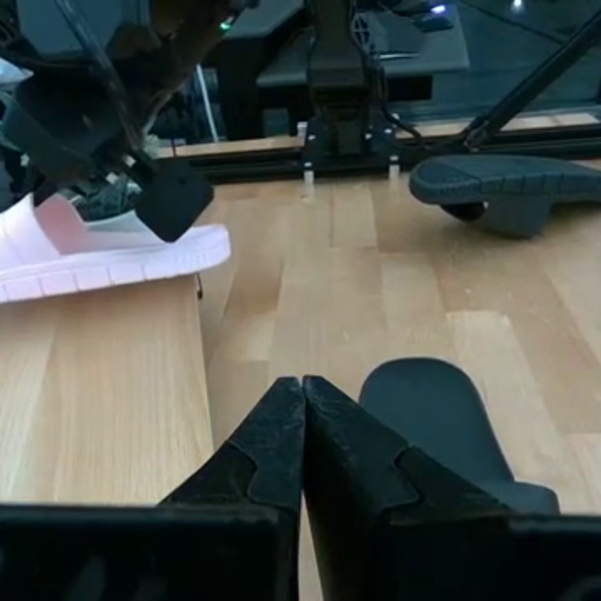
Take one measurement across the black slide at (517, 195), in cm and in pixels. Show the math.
Physical size ≈ 7.3 cm
Edge pixels: (514, 235), (520, 157)
Size in the image = √((520 - 514)² + (235 - 157)²) = 78 px
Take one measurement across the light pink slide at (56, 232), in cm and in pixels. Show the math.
Physical size ≈ 7.0 cm
Edge pixels: (51, 197), (65, 292)
Size in the image = √((65 - 51)² + (292 - 197)²) = 96 px
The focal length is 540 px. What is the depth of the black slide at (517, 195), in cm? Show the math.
Depth = focal length × physical size / size in the image = 540 × 7.3 / 78 = 50.5 cm
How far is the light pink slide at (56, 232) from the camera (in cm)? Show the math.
Depth = focal length × physical size / size in the image = 540 × 7.0 / 96 = 39.4 cm
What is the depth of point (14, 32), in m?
0.283
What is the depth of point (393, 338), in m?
0.427
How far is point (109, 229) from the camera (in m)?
0.493
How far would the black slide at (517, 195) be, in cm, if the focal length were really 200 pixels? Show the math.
Depth = focal length × physical size / size in the image = 200 × 7.3 / 78 = 18.7 cm
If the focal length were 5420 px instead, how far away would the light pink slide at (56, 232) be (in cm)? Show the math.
Depth = focal length × physical size / size in the image = 5420 × 7.0 / 96 = 395.2 cm
